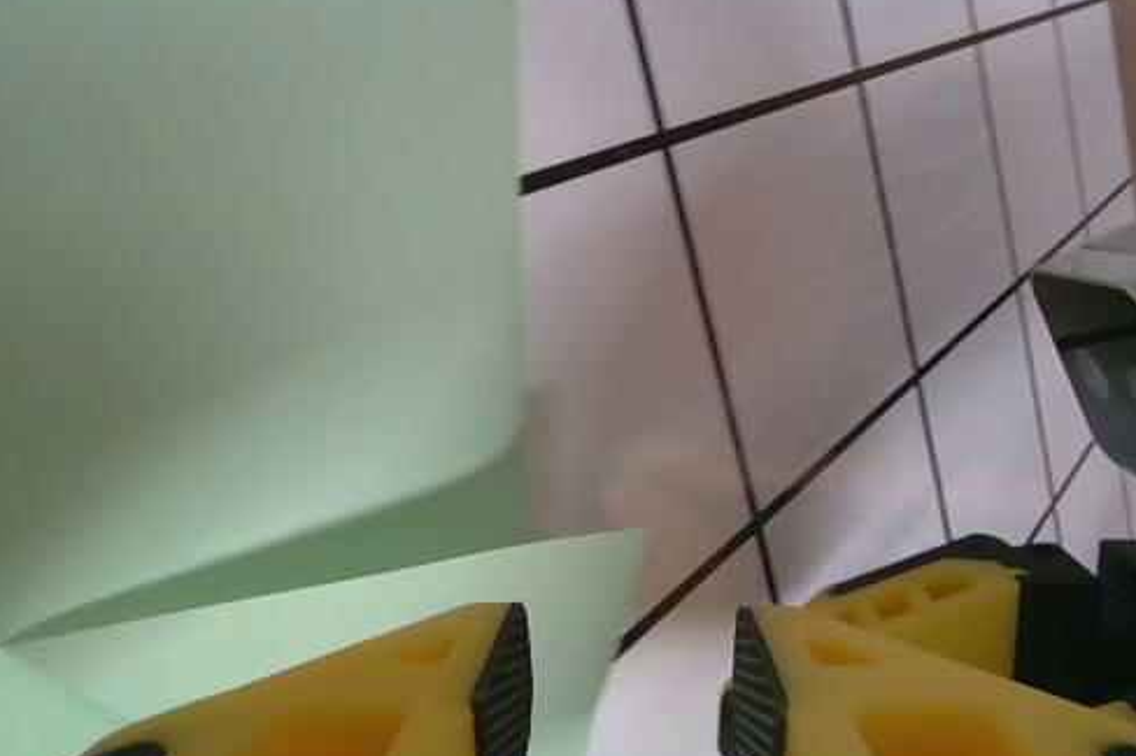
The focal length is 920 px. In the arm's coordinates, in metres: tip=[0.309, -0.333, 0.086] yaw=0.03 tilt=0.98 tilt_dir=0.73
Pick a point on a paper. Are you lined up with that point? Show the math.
Paper: pixel (208, 217)
Where the gripper would land if lowered straight down: (274, 562)
Gap right in the image ≈ -0.013 m
Gap up in the image ≈ 0.052 m
Image right, in the arm's axes = (cos(yaw), sin(yaw)) = (cos(0.03), sin(0.03)) = (1.000, 0.030)
Image up, in the arm's axes = (-sin(yaw), cos(yaw)) = (-0.030, 1.000)
Move = gap right × image right + gap up × image up = -0.013 × (1.000, 0.030) + 0.052 × (-0.030, 1.000) = (-0.015, 0.052) m
Goal = tip + move = (0.309, -0.333) + (-0.015, 0.052) = (0.294, -0.281) m
Distance to move = √((-0.015)² + 0.052²) = 0.054 m
Lined up (within 0.02 m)? 0.054 ≥ 0.02, so no
